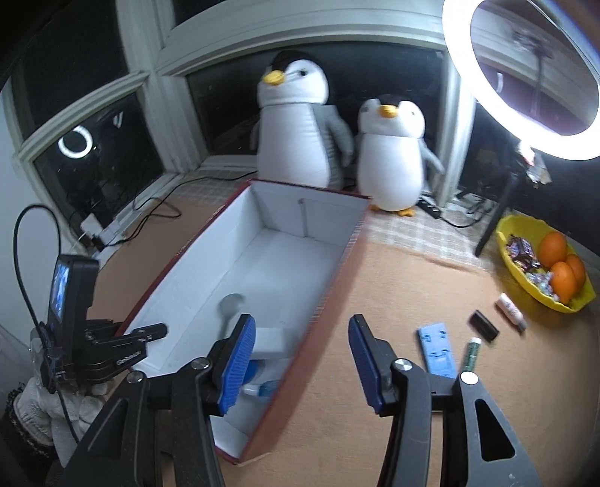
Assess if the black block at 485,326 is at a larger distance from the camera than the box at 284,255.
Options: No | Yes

No

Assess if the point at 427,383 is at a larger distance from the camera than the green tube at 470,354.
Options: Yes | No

No

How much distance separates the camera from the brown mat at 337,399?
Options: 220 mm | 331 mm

220 mm

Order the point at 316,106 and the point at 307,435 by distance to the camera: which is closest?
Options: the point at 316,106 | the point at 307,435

the point at 307,435

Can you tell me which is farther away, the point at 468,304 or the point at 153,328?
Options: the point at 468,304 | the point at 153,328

the point at 468,304

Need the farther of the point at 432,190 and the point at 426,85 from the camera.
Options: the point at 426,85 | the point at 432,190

the point at 432,190

